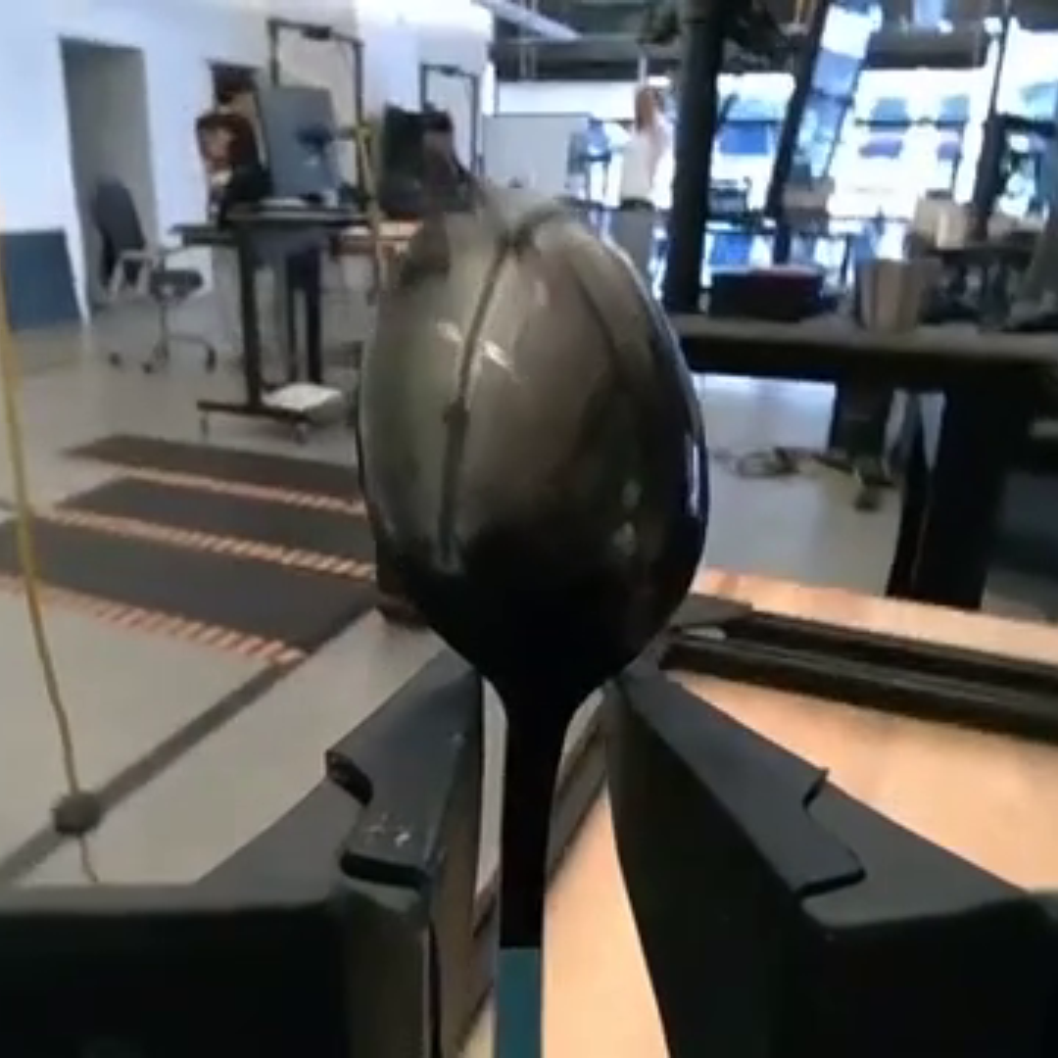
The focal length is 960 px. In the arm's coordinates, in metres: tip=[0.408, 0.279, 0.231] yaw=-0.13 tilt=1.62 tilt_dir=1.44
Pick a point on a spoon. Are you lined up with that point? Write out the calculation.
Spoon: pixel (533, 442)
Spot straight below the gripper: (566, 704)
Gap right in the picture ~ -0.004 m
Gap up in the picture ~ -0.015 m (as if seen from straight overhead; perspective puts the point's pixel above the landing spot)
Picture right, in the arm's axes = (cos(yaw), sin(yaw)) = (cos(-0.13), sin(-0.13)) = (0.992, -0.130)
Picture up, in the arm's axes = (-sin(yaw), cos(yaw)) = (0.130, 0.992)
Move = gap right * picture right + gap up * picture up = -0.004 * (0.992, -0.130) + (-0.015) * (0.130, 0.992) = (-0.006, -0.014) m
Goal = tip + move = (0.408, 0.279) + (-0.006, -0.014) = (0.402, 0.265) m
Length of the move = sqrt((-0.006)**2 + (-0.014)**2) = 0.015 m
Lined up (within 0.02 m)? 0.015 < 0.02, so yes
